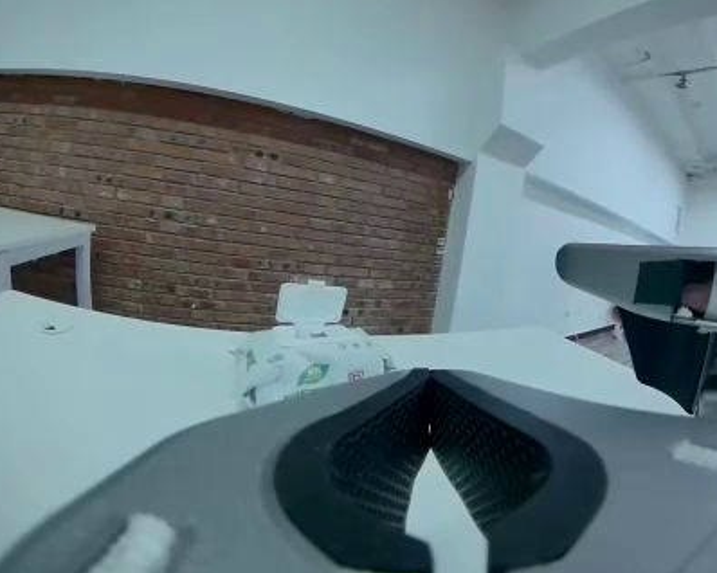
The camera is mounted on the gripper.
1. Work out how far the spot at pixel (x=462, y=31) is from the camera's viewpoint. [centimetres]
108
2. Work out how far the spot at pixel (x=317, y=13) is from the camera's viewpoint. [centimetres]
91
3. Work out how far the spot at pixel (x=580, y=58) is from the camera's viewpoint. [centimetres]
133
